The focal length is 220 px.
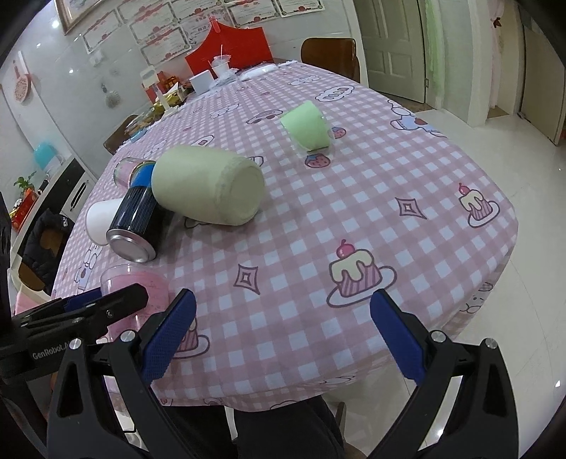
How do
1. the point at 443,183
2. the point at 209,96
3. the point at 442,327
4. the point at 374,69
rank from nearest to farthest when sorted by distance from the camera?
the point at 442,327
the point at 443,183
the point at 209,96
the point at 374,69

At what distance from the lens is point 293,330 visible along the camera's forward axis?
141 millimetres

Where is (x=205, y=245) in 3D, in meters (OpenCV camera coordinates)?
(-0.077, 0.016, 0.212)

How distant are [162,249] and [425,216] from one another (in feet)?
0.904

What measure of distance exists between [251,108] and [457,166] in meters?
0.399

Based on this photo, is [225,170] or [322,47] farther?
[322,47]

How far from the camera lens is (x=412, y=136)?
226mm

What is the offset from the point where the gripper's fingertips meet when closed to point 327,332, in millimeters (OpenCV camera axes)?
(30, 33, 5)

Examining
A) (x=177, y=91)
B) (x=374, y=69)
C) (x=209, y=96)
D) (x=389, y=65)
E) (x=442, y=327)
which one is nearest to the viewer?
(x=442, y=327)

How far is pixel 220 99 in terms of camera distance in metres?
0.562

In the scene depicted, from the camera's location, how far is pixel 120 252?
19.8 cm

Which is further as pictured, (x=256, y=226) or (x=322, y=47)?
(x=322, y=47)

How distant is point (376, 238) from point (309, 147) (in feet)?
0.434

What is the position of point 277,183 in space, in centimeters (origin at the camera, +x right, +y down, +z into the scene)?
(-0.4, -5.1, 23.6)

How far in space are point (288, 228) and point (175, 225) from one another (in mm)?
145

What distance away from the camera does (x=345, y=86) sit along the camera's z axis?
1.217 feet

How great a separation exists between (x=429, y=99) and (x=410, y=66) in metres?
0.383

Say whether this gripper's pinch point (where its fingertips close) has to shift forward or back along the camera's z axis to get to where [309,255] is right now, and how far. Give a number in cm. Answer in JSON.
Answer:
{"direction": "forward", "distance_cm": 4.4}

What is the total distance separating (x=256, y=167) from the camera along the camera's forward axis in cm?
18.6

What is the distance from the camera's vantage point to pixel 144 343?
0.062 m

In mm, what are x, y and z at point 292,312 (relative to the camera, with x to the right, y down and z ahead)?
(8, 59, 150)

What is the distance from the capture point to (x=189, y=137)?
42.4 cm

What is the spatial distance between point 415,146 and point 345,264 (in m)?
0.179

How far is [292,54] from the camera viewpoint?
3.326 ft

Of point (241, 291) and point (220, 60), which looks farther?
point (220, 60)

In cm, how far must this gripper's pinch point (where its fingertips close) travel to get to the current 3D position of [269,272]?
4.7

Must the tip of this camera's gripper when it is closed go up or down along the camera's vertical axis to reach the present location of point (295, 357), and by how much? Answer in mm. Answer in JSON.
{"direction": "down", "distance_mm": 49}
